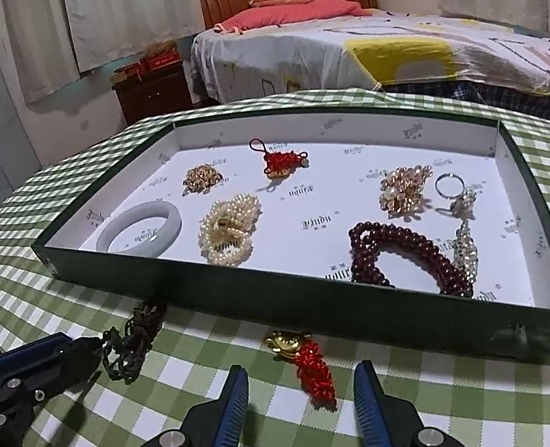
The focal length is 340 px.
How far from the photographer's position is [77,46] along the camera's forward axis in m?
1.793

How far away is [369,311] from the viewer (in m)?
0.123

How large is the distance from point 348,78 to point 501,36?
838 millimetres

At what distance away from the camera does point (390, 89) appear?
528 mm

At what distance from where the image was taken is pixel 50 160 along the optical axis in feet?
7.320

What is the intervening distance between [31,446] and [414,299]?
0.201 m

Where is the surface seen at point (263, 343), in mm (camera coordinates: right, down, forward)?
(-6, 54, 147)

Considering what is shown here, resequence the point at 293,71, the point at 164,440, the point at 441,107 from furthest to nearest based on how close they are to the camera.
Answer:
the point at 293,71 → the point at 441,107 → the point at 164,440

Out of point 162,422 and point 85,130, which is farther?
point 85,130

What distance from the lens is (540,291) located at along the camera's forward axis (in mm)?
125

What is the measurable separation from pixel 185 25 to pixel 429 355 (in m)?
2.510

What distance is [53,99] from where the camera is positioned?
6.592 ft

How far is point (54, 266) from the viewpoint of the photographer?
213 mm

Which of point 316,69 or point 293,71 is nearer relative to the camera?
point 316,69

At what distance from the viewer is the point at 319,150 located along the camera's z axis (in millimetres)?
299

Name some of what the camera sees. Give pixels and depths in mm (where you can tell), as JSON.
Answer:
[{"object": "tray", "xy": [420, 324], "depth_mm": 118}, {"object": "red knot charm", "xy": [279, 161], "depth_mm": 266}, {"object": "white bangle", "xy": [138, 227]}, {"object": "ring", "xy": [449, 184]}, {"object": "dark red bead bracelet", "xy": [407, 256]}, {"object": "dark necklace", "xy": [138, 337]}]

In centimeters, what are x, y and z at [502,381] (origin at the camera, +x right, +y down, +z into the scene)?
(9.5, 6.1, 10.6)

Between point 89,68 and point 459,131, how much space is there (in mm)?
2421
